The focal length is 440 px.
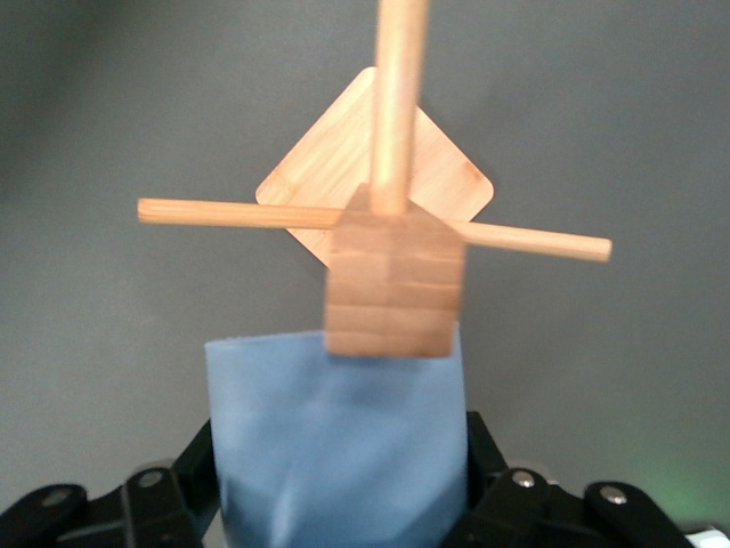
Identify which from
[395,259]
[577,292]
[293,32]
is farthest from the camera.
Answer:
[577,292]

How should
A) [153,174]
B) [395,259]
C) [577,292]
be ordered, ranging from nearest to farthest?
1. [395,259]
2. [153,174]
3. [577,292]

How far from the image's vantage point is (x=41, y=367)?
1.490 feet

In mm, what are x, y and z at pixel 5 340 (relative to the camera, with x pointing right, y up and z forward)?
(-372, -67, 447)

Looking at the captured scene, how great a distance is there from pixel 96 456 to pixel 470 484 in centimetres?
50.1

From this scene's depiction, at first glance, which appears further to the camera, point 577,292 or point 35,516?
point 577,292

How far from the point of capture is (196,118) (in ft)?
1.30

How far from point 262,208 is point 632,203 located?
1.238 ft

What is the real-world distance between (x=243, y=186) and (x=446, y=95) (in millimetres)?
203

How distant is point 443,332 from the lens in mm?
87

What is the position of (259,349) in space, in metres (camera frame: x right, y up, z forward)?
(-0.028, -0.019, 0.112)

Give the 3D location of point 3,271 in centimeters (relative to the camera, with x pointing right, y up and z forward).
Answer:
(-35.8, 0.4, 43.0)

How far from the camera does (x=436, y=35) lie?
381 mm

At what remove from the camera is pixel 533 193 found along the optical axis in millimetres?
413

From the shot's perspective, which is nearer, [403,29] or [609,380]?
[403,29]

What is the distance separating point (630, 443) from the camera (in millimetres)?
475

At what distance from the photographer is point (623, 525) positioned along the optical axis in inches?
3.55

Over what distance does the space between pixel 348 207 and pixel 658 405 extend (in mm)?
486

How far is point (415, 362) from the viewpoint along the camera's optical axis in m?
0.11

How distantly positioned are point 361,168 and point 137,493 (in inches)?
13.16

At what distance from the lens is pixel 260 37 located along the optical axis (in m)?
0.38

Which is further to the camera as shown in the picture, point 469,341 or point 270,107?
point 469,341

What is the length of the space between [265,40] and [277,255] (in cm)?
19.0
